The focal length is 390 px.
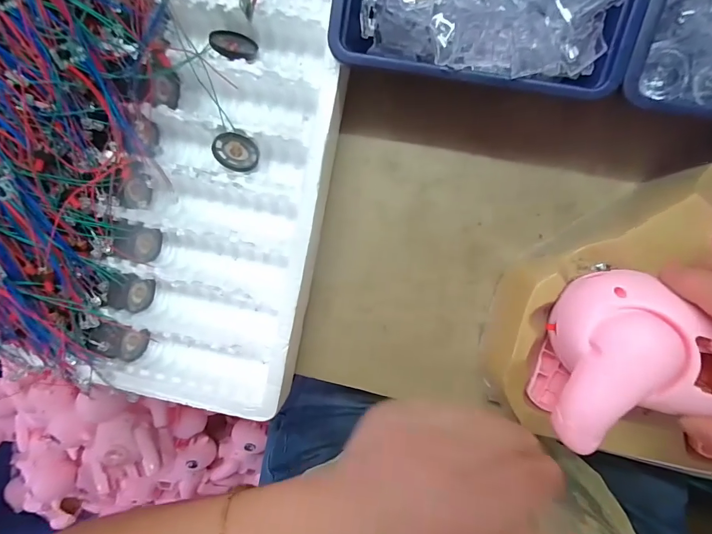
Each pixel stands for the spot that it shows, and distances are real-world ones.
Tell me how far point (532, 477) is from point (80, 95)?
306mm

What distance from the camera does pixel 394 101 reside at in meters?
0.248

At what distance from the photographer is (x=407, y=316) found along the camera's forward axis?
0.267 m

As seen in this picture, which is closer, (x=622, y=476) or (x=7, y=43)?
(x=7, y=43)

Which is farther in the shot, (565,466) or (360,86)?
(565,466)

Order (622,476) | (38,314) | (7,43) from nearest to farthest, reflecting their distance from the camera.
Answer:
(7,43)
(38,314)
(622,476)

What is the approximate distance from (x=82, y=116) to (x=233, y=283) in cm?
13.0

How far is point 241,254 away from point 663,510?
41.8 centimetres

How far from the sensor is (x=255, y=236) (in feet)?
0.781

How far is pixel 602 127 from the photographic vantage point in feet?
0.789

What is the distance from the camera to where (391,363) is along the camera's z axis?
10.57 inches

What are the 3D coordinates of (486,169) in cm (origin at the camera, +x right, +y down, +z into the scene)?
(8.3, -6.3, 24.9)

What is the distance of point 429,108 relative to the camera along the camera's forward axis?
24.6cm

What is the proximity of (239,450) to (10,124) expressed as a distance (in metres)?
0.650

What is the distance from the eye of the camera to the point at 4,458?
0.799 meters

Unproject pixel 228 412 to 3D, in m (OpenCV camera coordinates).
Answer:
(-0.079, 0.091, 0.242)

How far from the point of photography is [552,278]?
8.18 inches

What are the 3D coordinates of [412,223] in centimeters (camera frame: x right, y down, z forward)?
(3.8, -2.9, 25.8)

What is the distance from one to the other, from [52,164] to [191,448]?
60.8cm

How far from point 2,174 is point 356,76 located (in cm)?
20.9

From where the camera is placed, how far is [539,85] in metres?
0.192

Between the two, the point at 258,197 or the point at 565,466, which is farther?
the point at 565,466

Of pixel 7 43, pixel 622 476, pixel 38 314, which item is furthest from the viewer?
pixel 622 476
